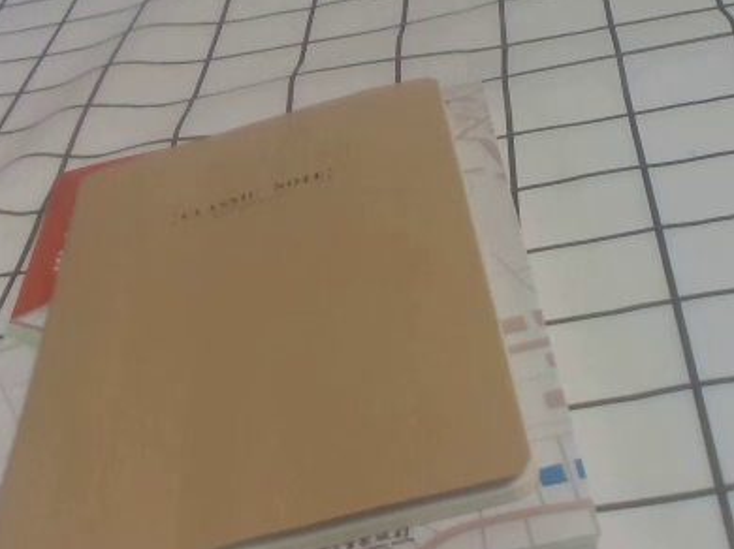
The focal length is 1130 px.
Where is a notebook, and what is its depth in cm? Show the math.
Pixel: (273, 371)
Edges: (27, 400), (487, 284)
Apparent span = sqrt((487 - 27)^2 + (400 - 284)^2) = 474 px
True span ≈ 13.9 cm
Distance = focal length * true span / apparent span = 1130 * 13.9 / 474 = 33.1 cm
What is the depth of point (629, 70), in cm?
46.2
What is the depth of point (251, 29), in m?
0.562
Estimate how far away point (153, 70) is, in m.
0.544
